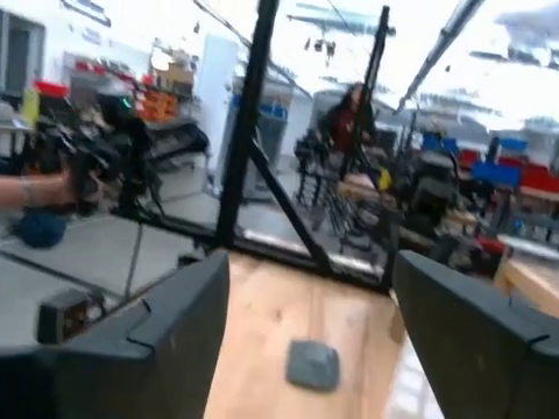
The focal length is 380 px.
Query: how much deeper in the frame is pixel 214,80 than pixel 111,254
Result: 1.8 metres more distance.
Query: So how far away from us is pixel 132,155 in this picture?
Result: The camera is 0.8 metres from pixel 132,155.
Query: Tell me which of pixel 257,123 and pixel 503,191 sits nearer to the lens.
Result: Pixel 257,123, by the look of it.
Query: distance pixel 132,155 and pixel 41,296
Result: Estimated: 1.4 metres.
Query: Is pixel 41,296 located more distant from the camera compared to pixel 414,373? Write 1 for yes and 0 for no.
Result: 1
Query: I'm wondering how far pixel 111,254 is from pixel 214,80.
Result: roughly 2.6 metres
